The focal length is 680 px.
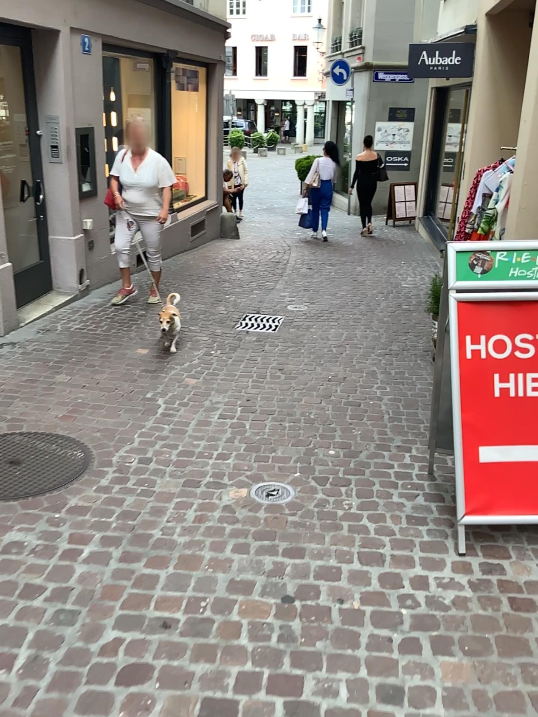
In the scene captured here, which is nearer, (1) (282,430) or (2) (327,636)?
(2) (327,636)

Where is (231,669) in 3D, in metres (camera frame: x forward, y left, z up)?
(2.04, 0.11, -0.92)

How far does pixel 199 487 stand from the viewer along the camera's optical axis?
3143mm

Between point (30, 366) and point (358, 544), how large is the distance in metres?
2.80

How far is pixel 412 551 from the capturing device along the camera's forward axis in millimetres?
2632

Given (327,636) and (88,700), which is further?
(327,636)

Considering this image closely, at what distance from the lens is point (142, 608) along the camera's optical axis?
7.59 feet

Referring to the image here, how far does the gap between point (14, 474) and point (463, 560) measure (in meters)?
2.03

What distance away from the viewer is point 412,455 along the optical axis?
3474 mm

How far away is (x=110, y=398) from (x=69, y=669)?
223 cm

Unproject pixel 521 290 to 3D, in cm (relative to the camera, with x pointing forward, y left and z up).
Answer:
(263, -98, 27)

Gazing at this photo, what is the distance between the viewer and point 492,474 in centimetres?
266

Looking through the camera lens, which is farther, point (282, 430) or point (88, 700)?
point (282, 430)

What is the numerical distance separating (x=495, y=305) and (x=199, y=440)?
5.68ft

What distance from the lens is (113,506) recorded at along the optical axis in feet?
9.69

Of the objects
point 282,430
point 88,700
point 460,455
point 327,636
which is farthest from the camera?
point 282,430

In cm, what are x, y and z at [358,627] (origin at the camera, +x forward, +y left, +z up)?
(221, -29, -87)

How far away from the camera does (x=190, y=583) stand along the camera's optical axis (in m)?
2.45

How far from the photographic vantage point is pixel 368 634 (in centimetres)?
218

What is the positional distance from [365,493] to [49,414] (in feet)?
6.17

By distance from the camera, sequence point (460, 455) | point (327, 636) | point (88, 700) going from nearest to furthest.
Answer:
point (88, 700), point (327, 636), point (460, 455)

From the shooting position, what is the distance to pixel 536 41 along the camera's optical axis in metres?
4.23

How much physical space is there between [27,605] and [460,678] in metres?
1.41
